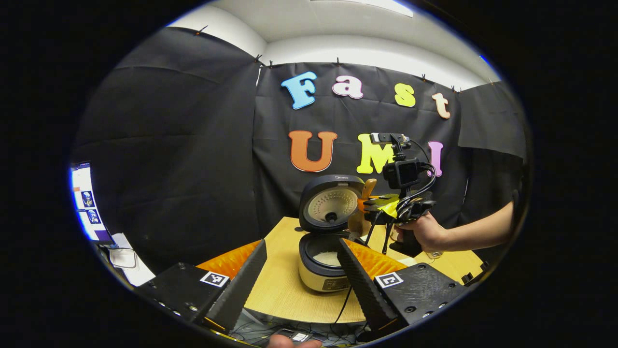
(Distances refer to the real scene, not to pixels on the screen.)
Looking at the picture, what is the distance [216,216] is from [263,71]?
121.6cm

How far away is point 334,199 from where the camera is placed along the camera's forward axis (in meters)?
0.447

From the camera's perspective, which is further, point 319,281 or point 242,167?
point 242,167

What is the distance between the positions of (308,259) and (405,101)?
1.191 m

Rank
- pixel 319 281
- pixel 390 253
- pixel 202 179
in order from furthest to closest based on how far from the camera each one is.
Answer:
pixel 202 179 > pixel 390 253 > pixel 319 281

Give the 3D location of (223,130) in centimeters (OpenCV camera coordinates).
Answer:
(-48.2, -28.1, 73.8)

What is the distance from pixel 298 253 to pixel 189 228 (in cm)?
58.2

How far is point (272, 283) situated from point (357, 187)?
41.4 centimetres

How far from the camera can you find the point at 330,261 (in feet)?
1.481

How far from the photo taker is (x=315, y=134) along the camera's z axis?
3.121 ft

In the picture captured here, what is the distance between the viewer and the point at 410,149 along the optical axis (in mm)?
870

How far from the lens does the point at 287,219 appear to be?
0.900 m

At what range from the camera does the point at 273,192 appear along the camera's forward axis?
100.6 centimetres

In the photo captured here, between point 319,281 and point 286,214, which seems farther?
point 286,214

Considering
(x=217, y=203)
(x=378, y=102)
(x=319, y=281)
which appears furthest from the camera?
(x=378, y=102)

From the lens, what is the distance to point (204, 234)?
658mm

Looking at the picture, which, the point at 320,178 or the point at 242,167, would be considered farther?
the point at 242,167

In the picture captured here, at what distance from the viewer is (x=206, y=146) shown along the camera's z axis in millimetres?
664

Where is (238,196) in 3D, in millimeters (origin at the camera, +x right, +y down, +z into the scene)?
(-436, 157, 879)

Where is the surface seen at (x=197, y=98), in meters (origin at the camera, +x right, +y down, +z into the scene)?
(-0.568, -0.440, 0.536)

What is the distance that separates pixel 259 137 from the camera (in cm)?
94.8

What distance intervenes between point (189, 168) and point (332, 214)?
2.280 feet

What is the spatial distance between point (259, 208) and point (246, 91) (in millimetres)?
911
